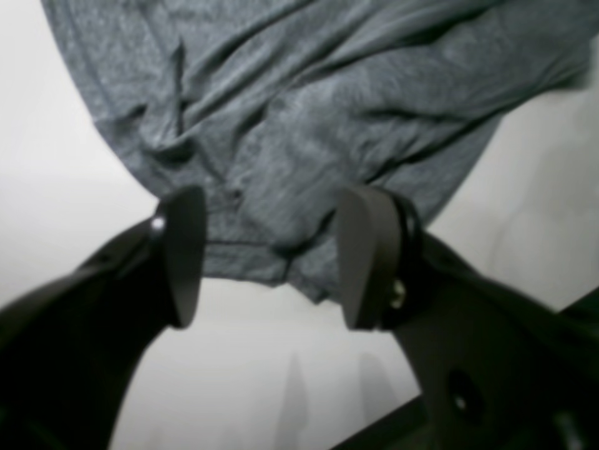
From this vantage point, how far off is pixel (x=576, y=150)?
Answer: 28.5 cm
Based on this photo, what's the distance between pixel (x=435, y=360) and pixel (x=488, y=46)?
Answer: 29.4 cm
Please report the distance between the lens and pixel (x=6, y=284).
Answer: 24.0 cm
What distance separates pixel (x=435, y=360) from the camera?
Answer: 8.0 cm
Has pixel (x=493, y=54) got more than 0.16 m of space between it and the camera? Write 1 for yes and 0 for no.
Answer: 1
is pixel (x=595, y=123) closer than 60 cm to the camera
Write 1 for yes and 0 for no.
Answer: 1
